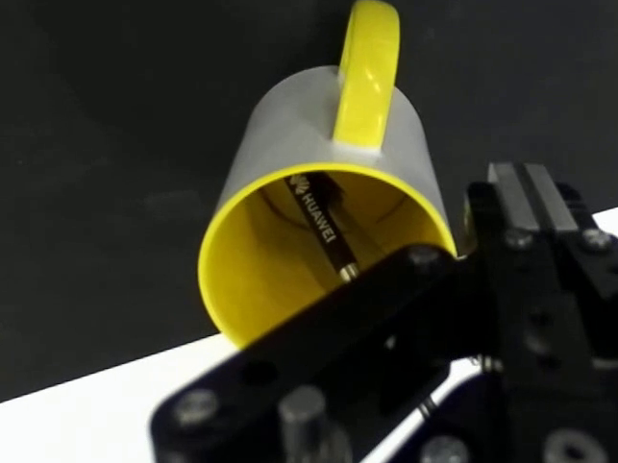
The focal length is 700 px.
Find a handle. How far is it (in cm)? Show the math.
Pixel: (371, 42)
Endpoints: (340, 69), (395, 78)
Size in the image = √((395 − 340)² + (78 − 69)²) = 56 px
True size ≈ 1.7 cm
Distance = focal length × true size / size in the image = 700 × 1.7 / 56 = 21.2 cm
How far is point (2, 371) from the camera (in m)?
0.358
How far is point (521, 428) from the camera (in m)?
0.078
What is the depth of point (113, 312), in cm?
34.5
